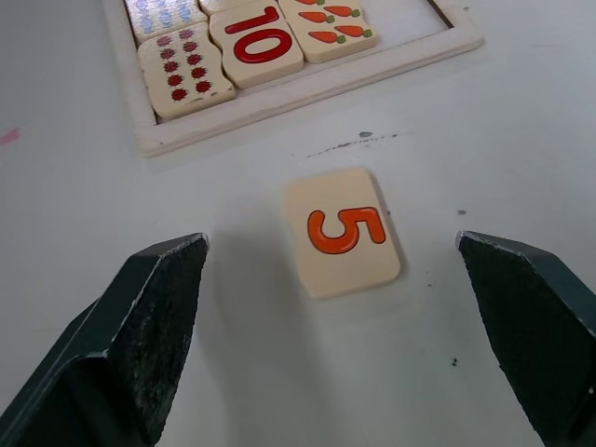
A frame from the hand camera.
* **board pixel:** (x=307, y=84)
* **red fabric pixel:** no red fabric in this image
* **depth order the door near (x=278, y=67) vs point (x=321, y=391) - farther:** not found
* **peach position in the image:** not found
